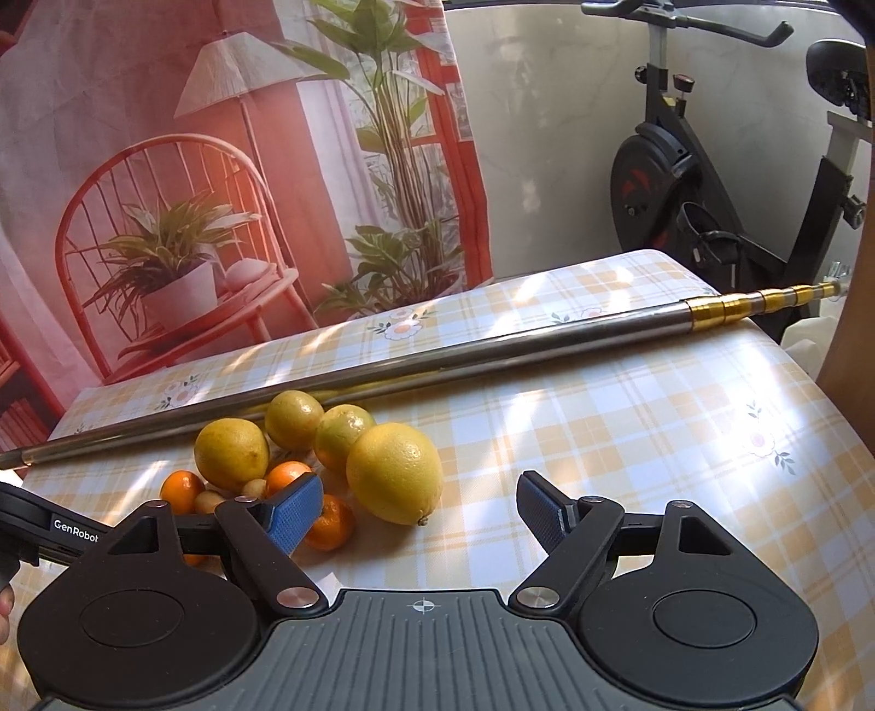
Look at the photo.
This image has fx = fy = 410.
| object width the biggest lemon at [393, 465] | 57 mm. |
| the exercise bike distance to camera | 811 mm. |
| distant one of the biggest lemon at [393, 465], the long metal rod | The long metal rod. |
